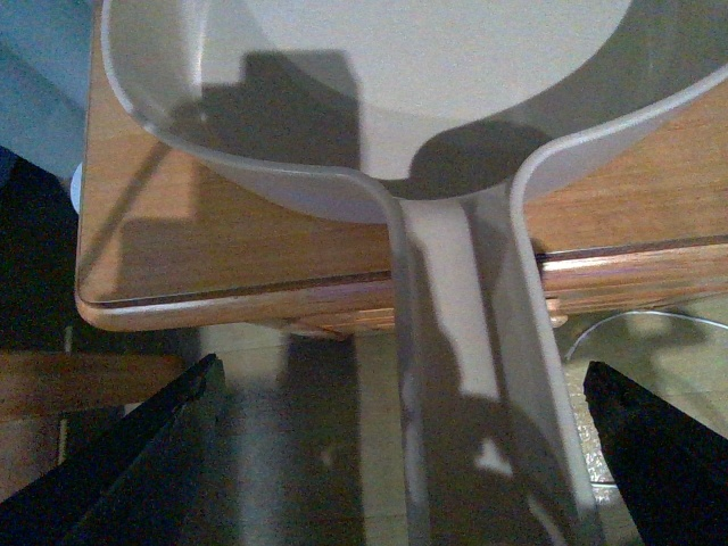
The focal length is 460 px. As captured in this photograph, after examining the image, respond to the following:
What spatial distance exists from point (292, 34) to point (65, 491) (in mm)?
187

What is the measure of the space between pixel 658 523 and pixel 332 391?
0.604 meters

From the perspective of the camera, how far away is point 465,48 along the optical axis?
7.15 inches

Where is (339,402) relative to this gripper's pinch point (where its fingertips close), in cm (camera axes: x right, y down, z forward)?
(-4.3, 15.9, 56.0)

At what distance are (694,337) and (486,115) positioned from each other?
1.988ft

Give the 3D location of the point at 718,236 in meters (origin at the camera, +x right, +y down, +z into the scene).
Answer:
(0.123, -0.015, 0.156)

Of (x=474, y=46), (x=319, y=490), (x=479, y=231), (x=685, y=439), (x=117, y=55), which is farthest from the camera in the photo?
(x=319, y=490)

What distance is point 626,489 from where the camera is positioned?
90 mm

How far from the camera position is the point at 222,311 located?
0.185 meters

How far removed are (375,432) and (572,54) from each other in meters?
0.568

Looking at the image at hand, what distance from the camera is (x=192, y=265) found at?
18.2 cm

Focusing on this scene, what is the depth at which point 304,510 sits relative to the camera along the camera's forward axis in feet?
2.123

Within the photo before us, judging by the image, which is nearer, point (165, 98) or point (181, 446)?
point (181, 446)

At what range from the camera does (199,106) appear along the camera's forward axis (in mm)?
191

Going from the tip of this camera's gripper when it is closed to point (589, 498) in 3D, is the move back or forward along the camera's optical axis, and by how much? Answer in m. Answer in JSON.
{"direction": "back", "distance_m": 0.030}

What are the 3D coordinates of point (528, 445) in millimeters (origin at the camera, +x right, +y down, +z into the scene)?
(31, 32, 85)

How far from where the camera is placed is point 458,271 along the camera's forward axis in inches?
4.15

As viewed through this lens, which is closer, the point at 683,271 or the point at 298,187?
the point at 298,187

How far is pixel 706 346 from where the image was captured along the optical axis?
60.3cm

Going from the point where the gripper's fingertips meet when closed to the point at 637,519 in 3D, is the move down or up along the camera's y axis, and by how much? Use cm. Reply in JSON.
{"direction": "down", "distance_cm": 2.5}

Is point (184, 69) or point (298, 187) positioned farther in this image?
point (184, 69)

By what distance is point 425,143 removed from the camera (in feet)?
0.577

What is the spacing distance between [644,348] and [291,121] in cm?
61.7

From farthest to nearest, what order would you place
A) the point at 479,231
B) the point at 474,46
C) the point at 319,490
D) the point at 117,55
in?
the point at 319,490 → the point at 474,46 → the point at 117,55 → the point at 479,231

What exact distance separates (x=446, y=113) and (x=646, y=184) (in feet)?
0.254

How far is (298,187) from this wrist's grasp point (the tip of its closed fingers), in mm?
57

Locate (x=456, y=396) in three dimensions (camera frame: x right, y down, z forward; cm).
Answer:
(2.0, 2.5, 9.5)
